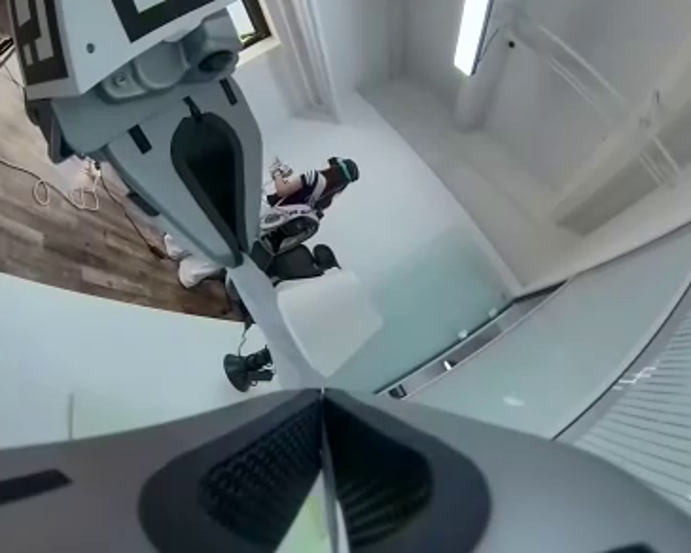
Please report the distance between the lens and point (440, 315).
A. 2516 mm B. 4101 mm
A
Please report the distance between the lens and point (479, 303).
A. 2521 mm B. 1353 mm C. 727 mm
A
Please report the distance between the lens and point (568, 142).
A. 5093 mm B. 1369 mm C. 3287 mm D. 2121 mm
D
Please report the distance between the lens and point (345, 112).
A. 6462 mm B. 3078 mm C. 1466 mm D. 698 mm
B
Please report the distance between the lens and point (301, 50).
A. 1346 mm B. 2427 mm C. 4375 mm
B
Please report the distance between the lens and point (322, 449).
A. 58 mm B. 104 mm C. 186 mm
B
